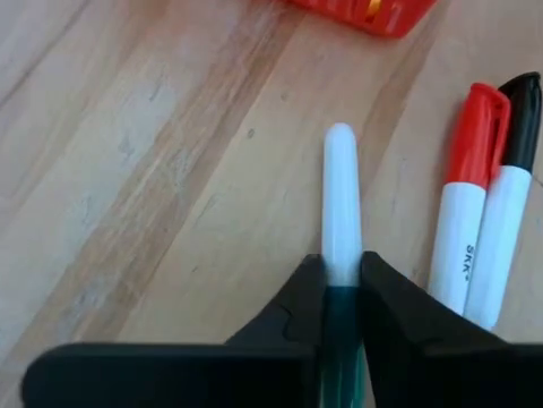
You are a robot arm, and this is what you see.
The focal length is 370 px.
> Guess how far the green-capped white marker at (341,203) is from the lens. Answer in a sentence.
The green-capped white marker at (341,203) is at a depth of 8.8 centimetres.
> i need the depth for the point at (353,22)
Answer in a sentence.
The z-distance from the camera to the point at (353,22) is 9.7 centimetres.
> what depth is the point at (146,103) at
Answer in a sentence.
The distance from the camera to the point at (146,103) comes out to 10.0 centimetres.
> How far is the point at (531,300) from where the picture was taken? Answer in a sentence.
Relative to the camera, the point at (531,300) sits at a depth of 9.0 centimetres.
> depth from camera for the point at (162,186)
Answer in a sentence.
The image puts the point at (162,186) at a depth of 9.7 centimetres.
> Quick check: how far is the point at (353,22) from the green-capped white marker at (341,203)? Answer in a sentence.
distance from the point at (353,22) to the green-capped white marker at (341,203) is roughly 5.0 centimetres
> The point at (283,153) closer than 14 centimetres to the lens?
yes
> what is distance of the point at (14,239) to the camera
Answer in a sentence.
From where the picture was taken, the point at (14,239) is about 9.5 centimetres away.
